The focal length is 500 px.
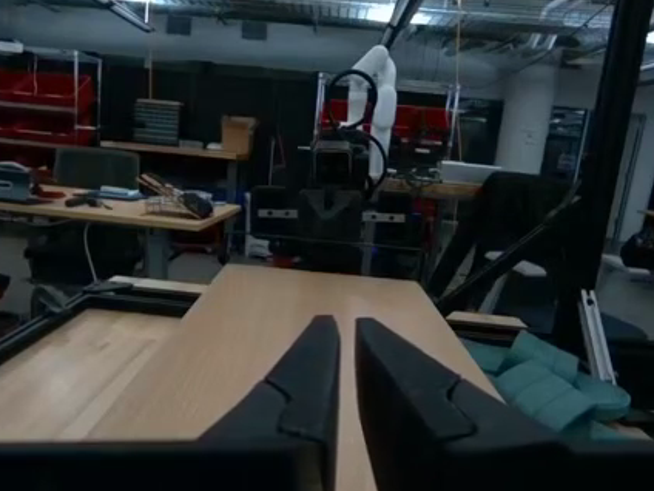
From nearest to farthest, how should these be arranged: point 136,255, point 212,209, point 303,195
point 303,195, point 212,209, point 136,255

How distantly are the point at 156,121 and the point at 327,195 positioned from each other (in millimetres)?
4523

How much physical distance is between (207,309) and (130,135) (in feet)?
15.789

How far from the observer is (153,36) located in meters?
5.037

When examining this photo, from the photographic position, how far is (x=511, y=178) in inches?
88.72

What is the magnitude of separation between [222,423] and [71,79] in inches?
205.17

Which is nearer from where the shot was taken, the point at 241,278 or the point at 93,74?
the point at 241,278

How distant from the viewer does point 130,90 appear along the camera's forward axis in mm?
4770

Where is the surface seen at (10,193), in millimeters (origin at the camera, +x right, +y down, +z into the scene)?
(-1314, -214, 1995)

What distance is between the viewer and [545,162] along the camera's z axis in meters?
5.225

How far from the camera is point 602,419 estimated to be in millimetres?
522

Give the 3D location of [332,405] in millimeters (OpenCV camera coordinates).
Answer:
(1, 23, 73)

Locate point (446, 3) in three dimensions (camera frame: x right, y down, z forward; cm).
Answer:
(113.4, -230.3, 486.9)

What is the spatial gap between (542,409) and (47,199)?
223.6cm

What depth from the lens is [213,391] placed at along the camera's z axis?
0.251 m

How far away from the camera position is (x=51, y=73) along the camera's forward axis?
449.5cm

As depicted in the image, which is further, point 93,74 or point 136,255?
point 93,74

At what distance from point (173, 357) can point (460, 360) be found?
0.185 metres

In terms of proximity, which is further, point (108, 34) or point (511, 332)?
point (108, 34)

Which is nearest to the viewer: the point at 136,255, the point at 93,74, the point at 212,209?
the point at 212,209

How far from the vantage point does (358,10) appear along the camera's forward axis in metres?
4.933

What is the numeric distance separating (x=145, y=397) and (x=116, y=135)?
498.5cm

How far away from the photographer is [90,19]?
500.3 cm
